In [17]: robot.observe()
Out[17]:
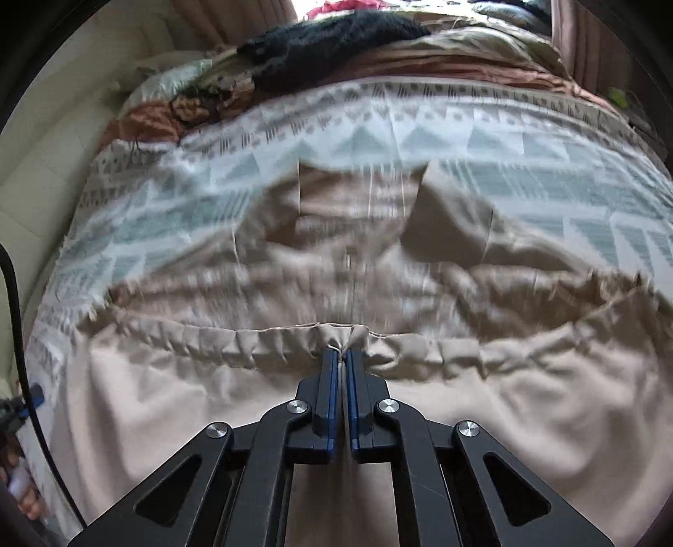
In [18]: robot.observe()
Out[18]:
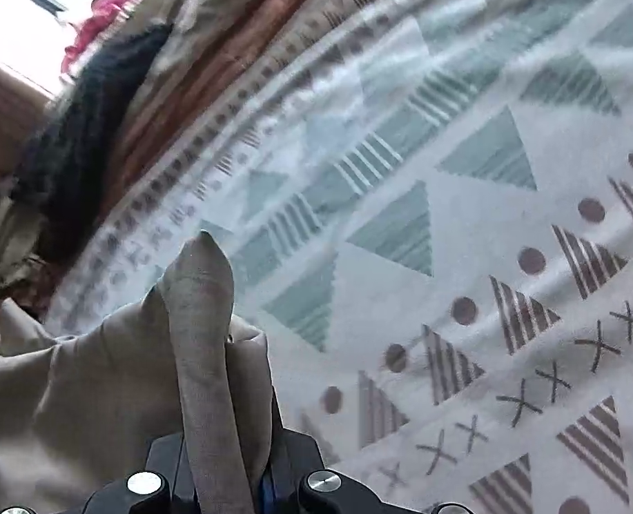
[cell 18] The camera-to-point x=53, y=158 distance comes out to 0.731 m.
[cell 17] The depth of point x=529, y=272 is 0.137 m.
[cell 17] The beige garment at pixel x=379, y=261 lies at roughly 0.171 m from the camera.
